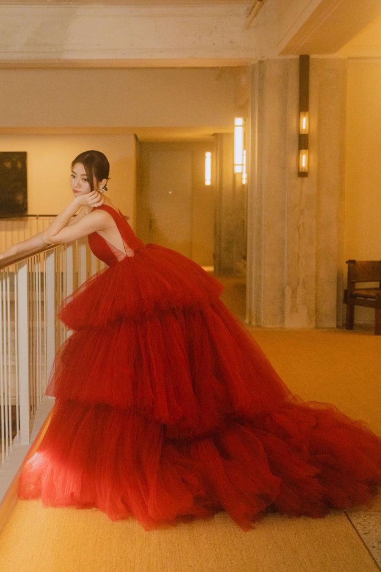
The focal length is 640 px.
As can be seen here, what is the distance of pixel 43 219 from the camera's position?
11070 mm

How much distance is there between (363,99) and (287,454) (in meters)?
4.99

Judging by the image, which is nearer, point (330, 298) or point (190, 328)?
point (190, 328)

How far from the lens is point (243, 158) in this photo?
7.46m

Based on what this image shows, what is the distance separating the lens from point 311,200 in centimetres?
645

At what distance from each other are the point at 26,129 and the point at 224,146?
360 centimetres

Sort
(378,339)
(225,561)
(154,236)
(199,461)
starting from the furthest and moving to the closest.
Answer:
(154,236) → (378,339) → (199,461) → (225,561)

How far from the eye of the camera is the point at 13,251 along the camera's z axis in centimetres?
286

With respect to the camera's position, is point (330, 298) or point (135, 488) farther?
point (330, 298)

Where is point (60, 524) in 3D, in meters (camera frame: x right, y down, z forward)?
(-0.47, 0.87, 2.35)

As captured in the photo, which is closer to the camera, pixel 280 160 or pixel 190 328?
pixel 190 328

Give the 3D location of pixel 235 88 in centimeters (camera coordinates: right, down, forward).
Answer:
(69, -303, 992)

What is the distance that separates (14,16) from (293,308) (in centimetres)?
400

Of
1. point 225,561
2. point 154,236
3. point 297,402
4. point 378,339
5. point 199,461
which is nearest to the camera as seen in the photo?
point 225,561

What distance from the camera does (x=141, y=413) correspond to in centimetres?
256

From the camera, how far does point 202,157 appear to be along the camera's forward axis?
44.8 feet

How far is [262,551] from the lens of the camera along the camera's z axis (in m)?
2.16

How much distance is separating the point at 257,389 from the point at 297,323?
388 centimetres

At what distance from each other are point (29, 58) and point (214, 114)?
4183mm

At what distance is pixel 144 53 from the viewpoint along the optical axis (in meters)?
6.39

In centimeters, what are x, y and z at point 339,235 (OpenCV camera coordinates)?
(152, -51, 657)

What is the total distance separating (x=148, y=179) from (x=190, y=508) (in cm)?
1178

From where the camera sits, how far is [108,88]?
982cm
